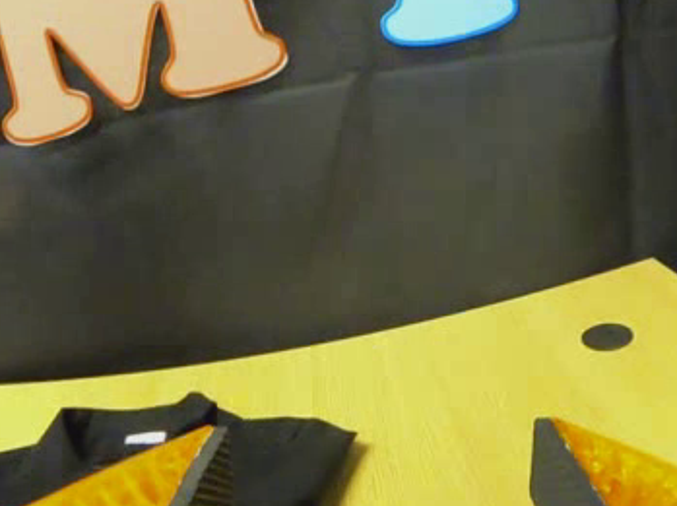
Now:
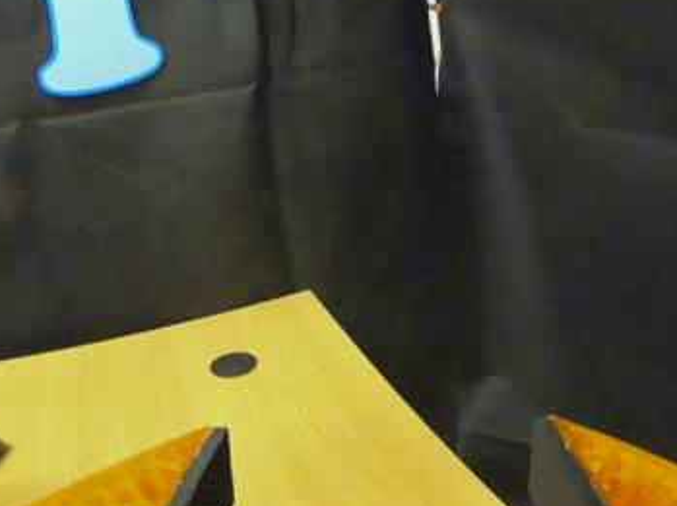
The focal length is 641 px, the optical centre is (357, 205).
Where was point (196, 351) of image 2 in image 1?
[560, 324]
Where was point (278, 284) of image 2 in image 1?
[621, 251]
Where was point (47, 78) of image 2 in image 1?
[390, 26]
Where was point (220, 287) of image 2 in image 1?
[567, 255]
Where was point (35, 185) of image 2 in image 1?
[371, 144]
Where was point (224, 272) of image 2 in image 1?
[572, 238]
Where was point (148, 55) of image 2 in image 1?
[501, 3]
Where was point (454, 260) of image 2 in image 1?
out of view
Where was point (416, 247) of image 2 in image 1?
out of view
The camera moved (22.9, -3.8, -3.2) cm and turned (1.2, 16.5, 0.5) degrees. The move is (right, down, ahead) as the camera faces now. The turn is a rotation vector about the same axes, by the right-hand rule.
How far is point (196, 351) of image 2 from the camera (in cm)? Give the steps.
Same point in image 1: (560, 324)
Lens distortion: too large to triangulate
Estimated depth ~ 73.9 cm
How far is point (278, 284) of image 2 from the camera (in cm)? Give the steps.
Same point in image 1: (621, 251)
Lens distortion: too large to triangulate
Estimated depth ~ 92.5 cm
